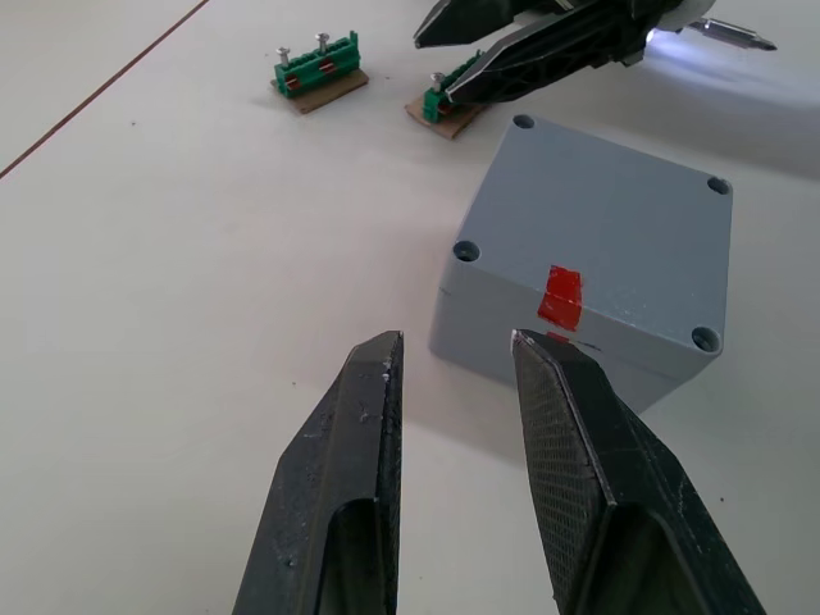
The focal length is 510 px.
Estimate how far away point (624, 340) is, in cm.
13.7
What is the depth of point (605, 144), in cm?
16.9
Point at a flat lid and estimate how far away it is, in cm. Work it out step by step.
Position in the image: (615, 229)
Endpoints: (478, 194), (727, 276)
Span in pixels = √((727 - 478)² + (276 - 194)²) = 262 px
True span ≈ 7.5 cm
Distance = focal length × true span / span in pixels = 510 × 7.5 / 262 = 14.6 cm
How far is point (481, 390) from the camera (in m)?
0.178
